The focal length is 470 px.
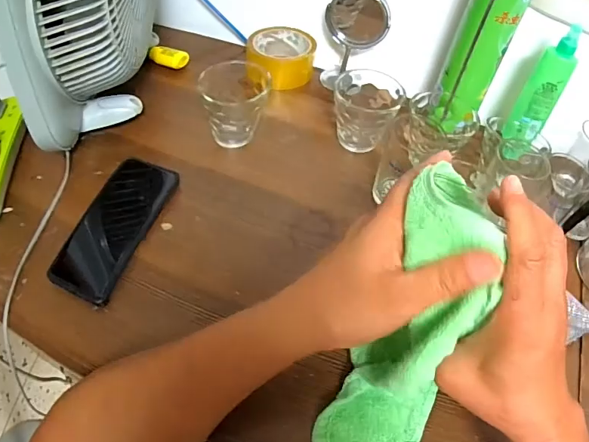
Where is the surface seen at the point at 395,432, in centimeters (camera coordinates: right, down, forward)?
(7.1, 16.7, 33.4)

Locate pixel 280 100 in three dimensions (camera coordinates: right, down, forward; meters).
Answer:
(-0.025, -0.160, 0.615)

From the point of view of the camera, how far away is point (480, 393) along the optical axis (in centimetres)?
26.4

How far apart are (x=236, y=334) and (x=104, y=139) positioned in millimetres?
354

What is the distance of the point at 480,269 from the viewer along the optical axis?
24.9 cm

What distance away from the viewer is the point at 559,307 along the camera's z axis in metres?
0.245

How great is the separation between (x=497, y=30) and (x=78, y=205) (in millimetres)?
488

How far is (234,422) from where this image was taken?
36.3cm

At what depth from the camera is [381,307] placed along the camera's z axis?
0.270m

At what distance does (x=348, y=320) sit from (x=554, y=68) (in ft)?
1.271

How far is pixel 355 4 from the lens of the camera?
2.289 feet

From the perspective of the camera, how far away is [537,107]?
492 mm

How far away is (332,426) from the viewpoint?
340mm

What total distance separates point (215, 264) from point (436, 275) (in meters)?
0.243

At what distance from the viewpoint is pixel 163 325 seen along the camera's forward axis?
389mm

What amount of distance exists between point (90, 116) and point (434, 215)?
42.5 cm

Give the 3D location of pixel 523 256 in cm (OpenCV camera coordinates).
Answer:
(12.8, 2.0, 23.7)
